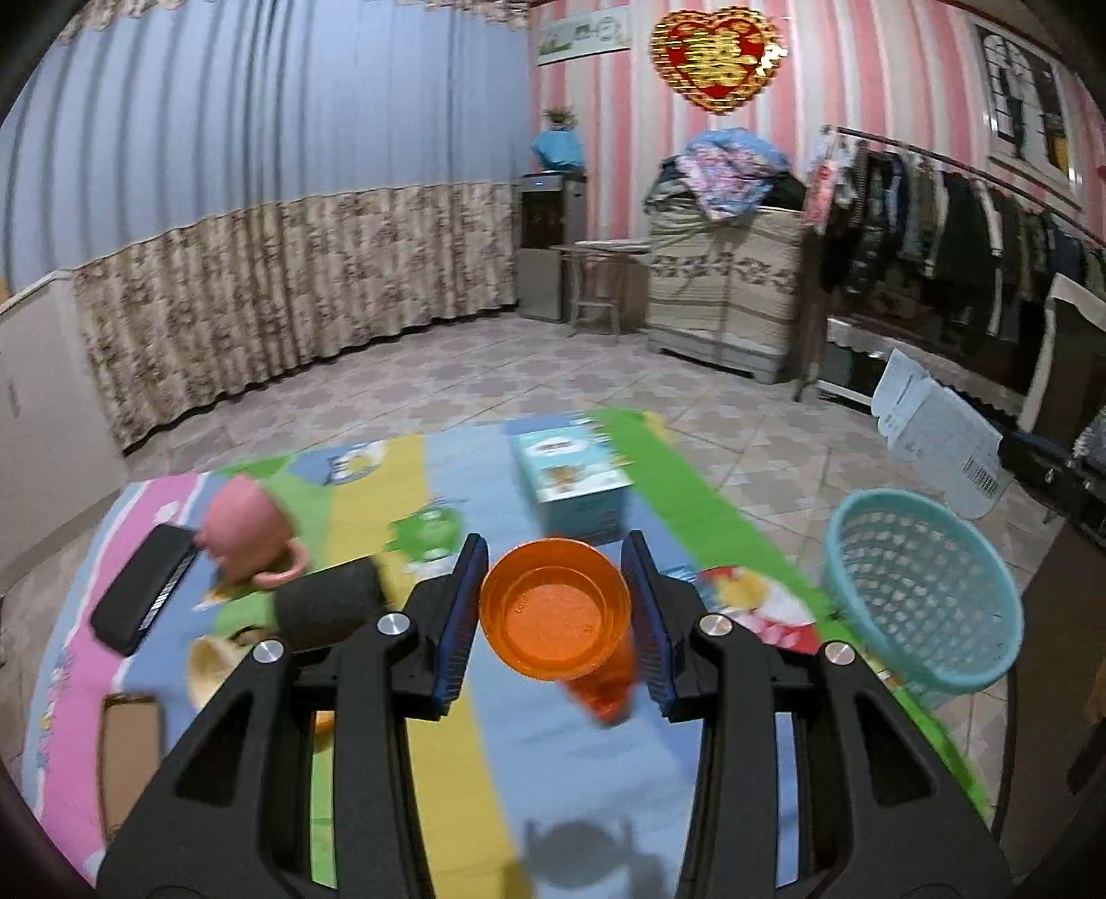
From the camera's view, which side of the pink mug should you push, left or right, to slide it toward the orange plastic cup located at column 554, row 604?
left
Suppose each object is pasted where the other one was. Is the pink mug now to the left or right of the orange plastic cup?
right
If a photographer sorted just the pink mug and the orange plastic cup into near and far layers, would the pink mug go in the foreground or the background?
the background
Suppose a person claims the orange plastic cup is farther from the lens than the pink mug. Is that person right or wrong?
wrong
